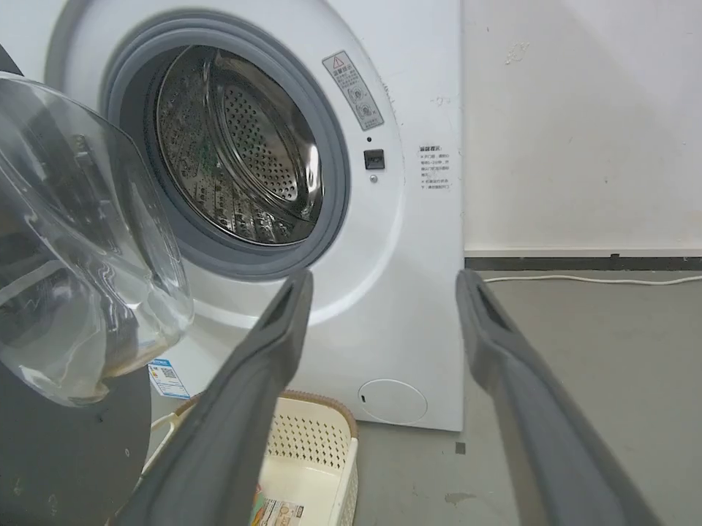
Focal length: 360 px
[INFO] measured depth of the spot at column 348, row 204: 17.3 inches
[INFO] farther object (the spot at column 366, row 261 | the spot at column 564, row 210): the spot at column 564, row 210
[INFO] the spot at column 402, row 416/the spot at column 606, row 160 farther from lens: the spot at column 606, row 160
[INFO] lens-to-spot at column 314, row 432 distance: 22.3 inches
